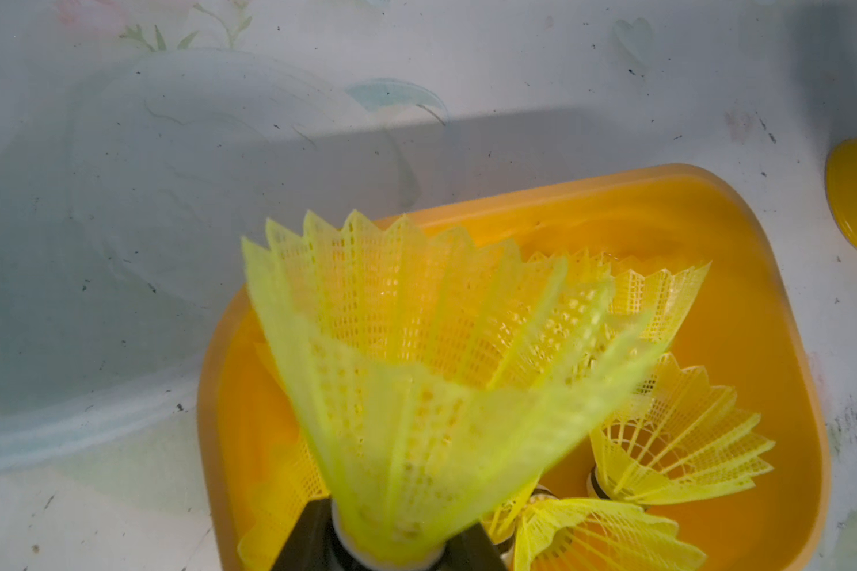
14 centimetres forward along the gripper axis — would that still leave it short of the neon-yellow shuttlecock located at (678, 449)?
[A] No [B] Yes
[A]
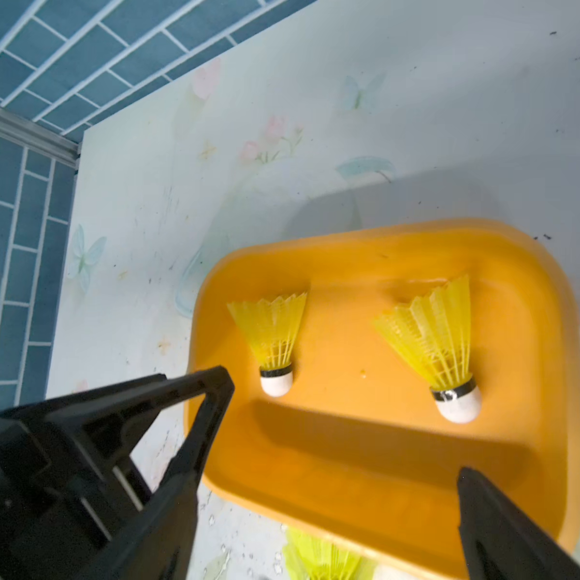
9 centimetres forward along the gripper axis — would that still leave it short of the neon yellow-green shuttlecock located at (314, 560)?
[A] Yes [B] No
[B]
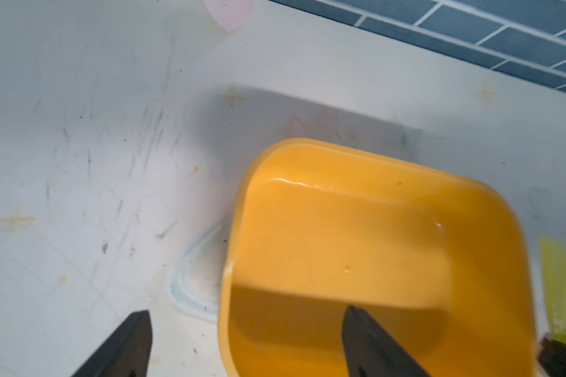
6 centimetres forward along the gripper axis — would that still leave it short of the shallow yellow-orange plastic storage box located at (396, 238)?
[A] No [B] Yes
[B]
